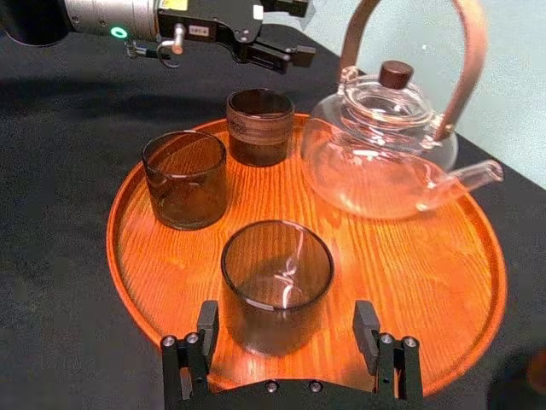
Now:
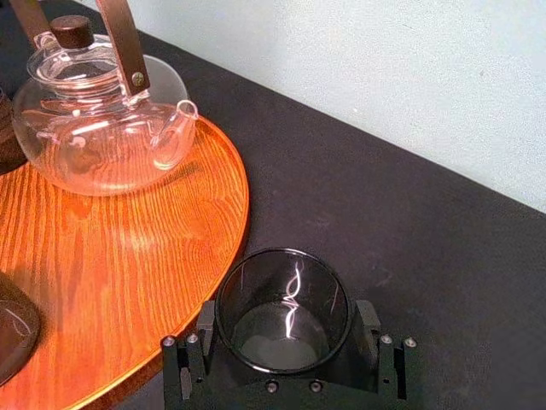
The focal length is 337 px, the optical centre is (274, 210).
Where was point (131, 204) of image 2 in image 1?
[377, 230]
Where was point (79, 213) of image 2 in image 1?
[331, 222]
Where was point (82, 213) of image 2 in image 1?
[334, 224]
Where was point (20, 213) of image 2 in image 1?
[281, 205]
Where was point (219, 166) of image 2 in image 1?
[457, 220]
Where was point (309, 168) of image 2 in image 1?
out of view
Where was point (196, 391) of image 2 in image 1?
on the gripper
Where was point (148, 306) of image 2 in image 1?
[406, 333]
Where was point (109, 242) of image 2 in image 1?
[362, 258]
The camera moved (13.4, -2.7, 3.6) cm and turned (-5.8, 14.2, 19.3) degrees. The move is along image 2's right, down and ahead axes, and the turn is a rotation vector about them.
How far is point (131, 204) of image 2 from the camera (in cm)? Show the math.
In image 1: (377, 230)
Lens distortion: small
Without the rotation = (377, 230) rotated by (5.8, -14.2, -19.3) degrees = (287, 176)
Shift in x = 287 − 131 = 156 px
Pixels from centre = 287 − 274 = 13 px
Depth = (focal length × move right − pixels from centre × move ahead) ÷ shift = (337 × 13.4 − 13 × 3.6) ÷ 156 = (4515.8 − 46.8) ÷ 156 = 4469 ÷ 156 = 28.6 cm
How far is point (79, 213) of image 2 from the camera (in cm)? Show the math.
In image 1: (331, 222)
Lens distortion: small
Without the rotation = (331, 222) rotated by (5.8, -14.2, -19.3) degrees = (243, 183)
Shift in x = 243 − 79 = 164 px
Pixels from centre = 243 − 274 = -31 px
Depth = (focal length × move right − pixels from centre × move ahead) ÷ shift = (337 × 13.4 − (-31) × 3.6) ÷ 164 = (4515.8 − (-111.6)) ÷ 164 = 4627.4 ÷ 164 = 28.2 cm
